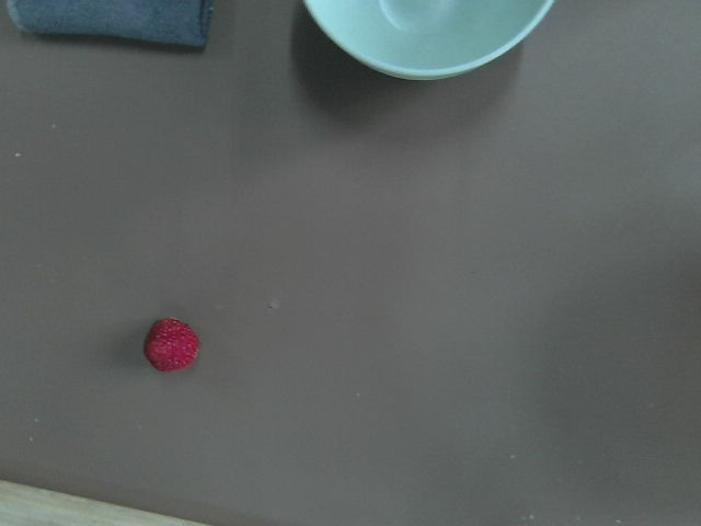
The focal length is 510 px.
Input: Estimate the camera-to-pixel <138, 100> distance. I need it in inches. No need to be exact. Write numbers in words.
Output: Twelve inches
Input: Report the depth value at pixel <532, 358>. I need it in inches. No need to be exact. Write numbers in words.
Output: Twelve inches
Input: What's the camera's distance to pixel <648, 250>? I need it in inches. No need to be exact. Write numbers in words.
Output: Twelve inches
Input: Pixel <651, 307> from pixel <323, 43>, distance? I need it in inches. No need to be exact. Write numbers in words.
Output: Ten inches
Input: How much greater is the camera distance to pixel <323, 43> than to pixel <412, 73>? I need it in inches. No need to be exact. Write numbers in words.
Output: Two inches
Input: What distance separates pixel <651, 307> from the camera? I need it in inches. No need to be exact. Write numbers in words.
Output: Twelve inches
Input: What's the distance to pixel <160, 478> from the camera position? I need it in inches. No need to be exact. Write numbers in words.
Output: Thirteen inches
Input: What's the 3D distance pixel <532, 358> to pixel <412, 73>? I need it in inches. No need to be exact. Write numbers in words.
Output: Seven inches
